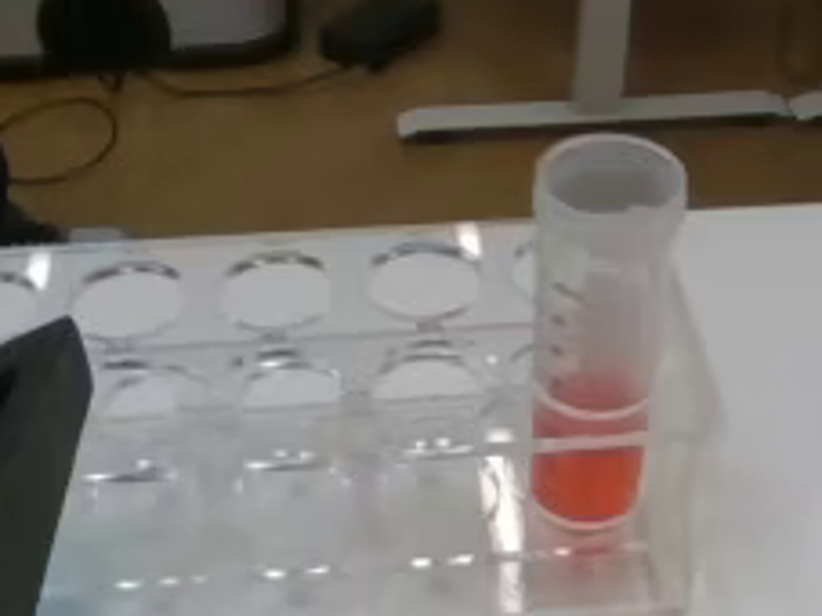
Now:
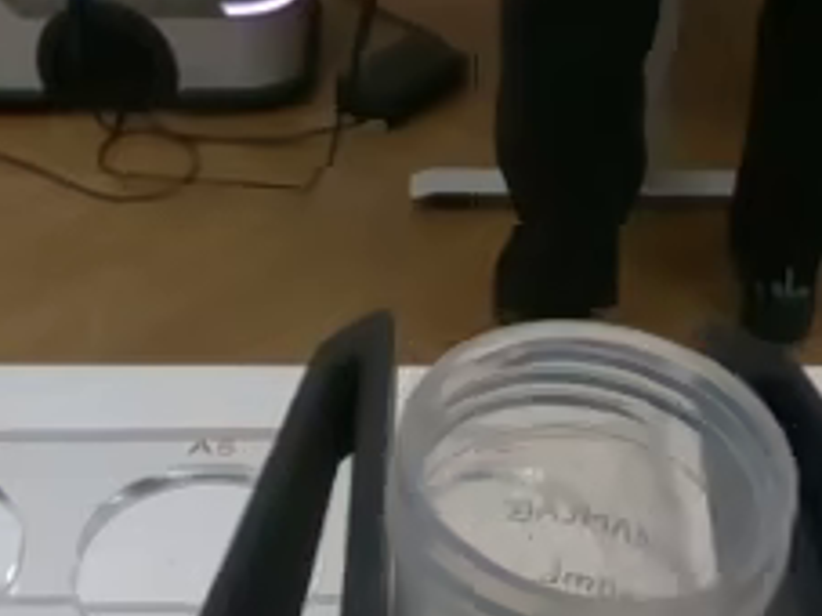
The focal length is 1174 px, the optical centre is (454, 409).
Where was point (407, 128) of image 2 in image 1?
[388, 72]
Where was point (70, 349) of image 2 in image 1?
hidden
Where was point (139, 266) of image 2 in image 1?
[153, 214]
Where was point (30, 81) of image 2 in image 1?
[32, 48]
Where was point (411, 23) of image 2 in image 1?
out of view
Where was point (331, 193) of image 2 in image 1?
[323, 137]
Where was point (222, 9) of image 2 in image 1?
out of view
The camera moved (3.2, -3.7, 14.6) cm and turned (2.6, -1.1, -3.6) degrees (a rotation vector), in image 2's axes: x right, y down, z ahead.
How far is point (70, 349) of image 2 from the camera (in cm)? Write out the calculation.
In image 1: hidden, so can't triangulate
Estimated depth ≈ 136.9 cm
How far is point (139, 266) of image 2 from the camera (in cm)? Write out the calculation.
In image 1: (153, 214)
Lens distortion: small
With the camera's turn undone = (153, 214) rotated by (-2.6, 1.1, 3.6) degrees = (190, 252)
Parallax in x = 190 - 139 = 51 px
Pixels from centre = 190 - 454 = -264 px
Depth = (focal length * move right - pixels from centre * move ahead) / parallax = (1174 * 3.2 - (-264) * 14.6) / 51 = (3756.8 - (-3854.4)) / 51 = 7611.2 / 51 = 149.2 cm
